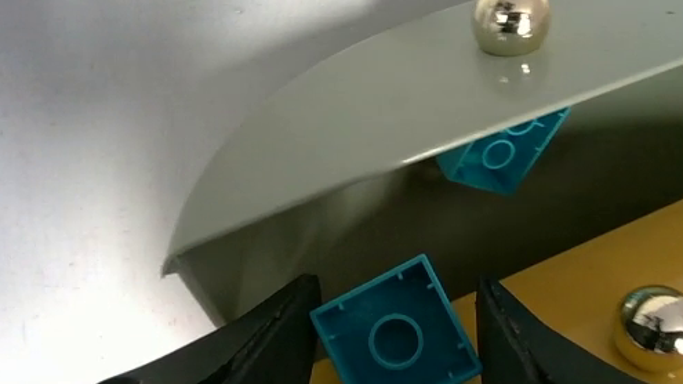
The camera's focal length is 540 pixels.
Q: Suppose the picture is reflected across a vertical line. Would the brass knob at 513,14 then sit to the right or left of the teal-blue lego at 396,343? Return JSON.
A: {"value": "left"}
Q: Sharing only one half of the picture, right or left, which half would mostly leave out the brass knob? Return JSON.
A: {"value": "left"}
